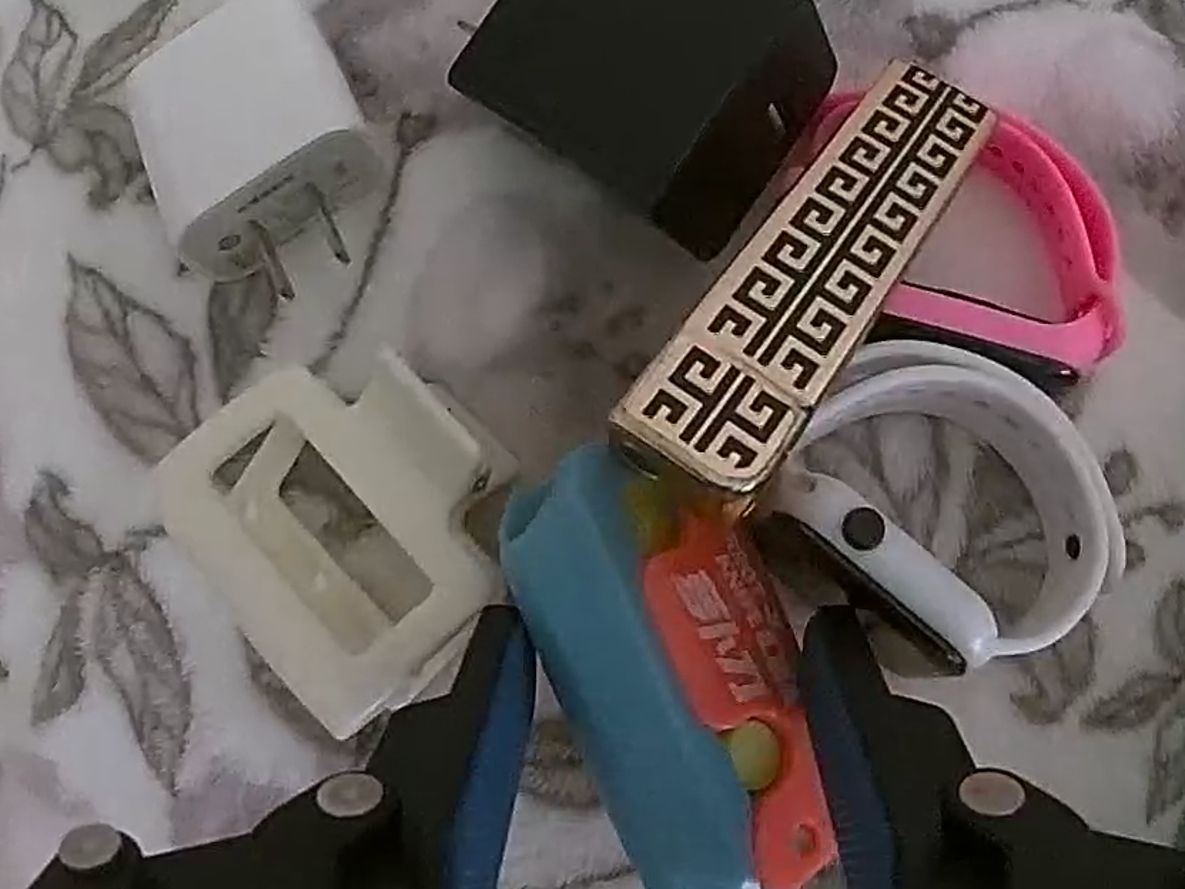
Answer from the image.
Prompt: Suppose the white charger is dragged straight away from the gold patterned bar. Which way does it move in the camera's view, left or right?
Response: left

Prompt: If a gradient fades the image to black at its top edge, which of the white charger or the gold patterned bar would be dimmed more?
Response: the white charger

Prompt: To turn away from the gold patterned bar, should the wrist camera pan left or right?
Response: left

